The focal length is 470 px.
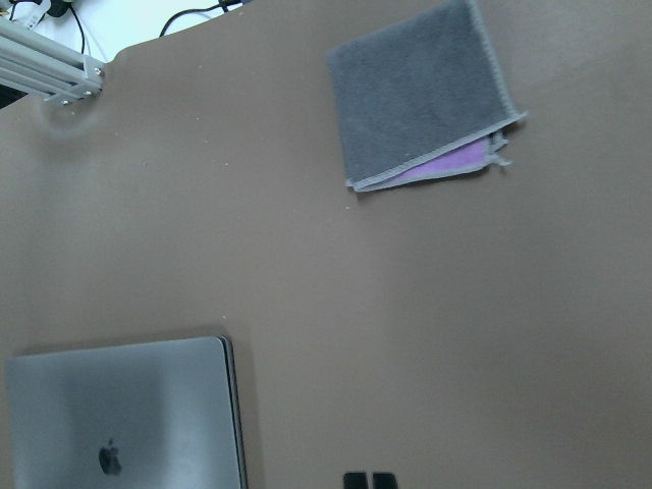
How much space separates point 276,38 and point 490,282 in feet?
0.92

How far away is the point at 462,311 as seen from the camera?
0.36 meters

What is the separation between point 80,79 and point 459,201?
0.40 meters

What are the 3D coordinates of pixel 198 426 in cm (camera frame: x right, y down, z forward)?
(-12.0, 17.0, 43.7)

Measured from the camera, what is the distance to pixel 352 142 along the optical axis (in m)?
0.39

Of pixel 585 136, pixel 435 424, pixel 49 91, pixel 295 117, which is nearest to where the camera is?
pixel 585 136

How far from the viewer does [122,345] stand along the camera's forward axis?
48.5 centimetres

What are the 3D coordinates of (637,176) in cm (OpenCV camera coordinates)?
(20.8, -4.4, 31.5)

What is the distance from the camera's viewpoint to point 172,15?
22.79 inches

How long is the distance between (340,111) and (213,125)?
5.22 inches

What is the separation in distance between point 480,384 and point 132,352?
329 mm

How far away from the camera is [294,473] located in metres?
0.41

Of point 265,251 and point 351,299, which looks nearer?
point 351,299

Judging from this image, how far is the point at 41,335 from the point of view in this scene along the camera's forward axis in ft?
1.75

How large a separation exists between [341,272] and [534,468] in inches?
7.92

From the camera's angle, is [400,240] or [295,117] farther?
[295,117]

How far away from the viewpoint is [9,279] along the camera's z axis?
1.834 feet

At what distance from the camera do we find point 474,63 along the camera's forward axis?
353 millimetres

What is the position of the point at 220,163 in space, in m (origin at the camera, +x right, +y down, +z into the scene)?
(-0.101, -0.075, 0.446)

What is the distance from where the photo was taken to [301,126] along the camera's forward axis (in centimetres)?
41.3

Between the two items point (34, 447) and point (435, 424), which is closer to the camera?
point (435, 424)

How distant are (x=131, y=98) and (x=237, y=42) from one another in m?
0.14

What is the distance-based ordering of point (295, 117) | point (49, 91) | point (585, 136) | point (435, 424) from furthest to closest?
point (49, 91)
point (295, 117)
point (435, 424)
point (585, 136)
